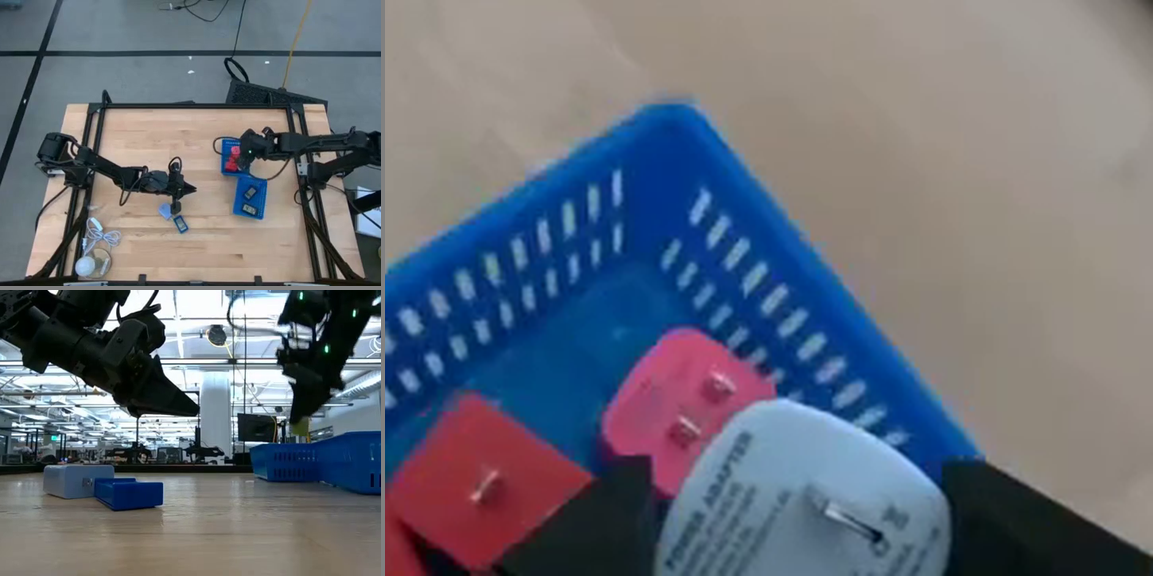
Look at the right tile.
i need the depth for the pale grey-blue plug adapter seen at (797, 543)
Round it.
about 10 centimeters
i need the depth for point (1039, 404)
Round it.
about 26 centimeters
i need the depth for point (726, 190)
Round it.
about 20 centimeters
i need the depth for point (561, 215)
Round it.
about 20 centimeters
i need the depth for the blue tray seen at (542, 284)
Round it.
about 21 centimeters
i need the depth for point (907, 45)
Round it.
about 29 centimeters
